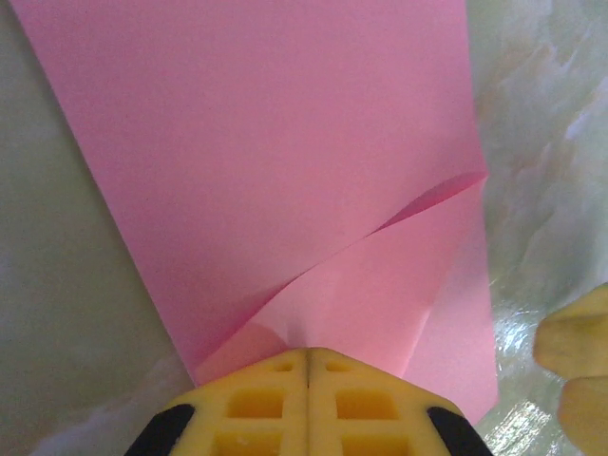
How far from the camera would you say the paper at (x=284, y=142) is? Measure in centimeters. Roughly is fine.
8
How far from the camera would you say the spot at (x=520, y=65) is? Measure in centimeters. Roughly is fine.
12
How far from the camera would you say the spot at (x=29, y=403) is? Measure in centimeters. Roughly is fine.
7
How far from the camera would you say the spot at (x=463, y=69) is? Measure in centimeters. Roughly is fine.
10
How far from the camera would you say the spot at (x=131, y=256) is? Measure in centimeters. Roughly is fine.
7
